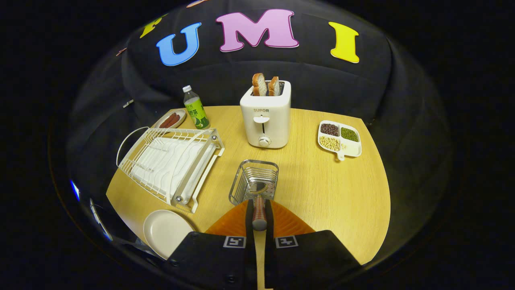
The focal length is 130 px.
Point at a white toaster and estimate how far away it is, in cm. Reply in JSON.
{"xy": [265, 109], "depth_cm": 27.9}
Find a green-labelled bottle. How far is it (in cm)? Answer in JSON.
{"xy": [194, 106], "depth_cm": 39.7}
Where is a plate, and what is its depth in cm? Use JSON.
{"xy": [167, 228], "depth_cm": 21.4}
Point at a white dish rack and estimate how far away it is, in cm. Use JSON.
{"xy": [167, 162], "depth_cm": 36.6}
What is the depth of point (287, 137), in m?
0.360
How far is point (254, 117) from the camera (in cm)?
29.6
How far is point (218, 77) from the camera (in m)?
0.533
